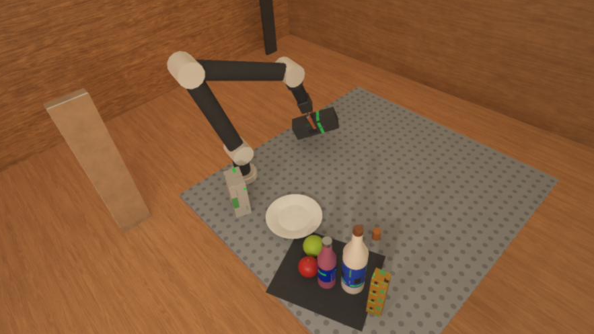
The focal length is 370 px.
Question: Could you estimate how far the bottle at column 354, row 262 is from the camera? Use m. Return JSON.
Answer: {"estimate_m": 1.08}

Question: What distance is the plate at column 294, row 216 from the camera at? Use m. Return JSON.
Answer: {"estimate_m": 1.45}

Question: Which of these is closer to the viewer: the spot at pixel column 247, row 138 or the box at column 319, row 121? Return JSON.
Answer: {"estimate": "box at column 319, row 121"}

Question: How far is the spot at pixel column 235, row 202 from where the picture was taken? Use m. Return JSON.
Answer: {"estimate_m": 1.41}

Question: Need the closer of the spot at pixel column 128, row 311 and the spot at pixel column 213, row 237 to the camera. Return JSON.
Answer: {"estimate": "spot at pixel column 128, row 311"}

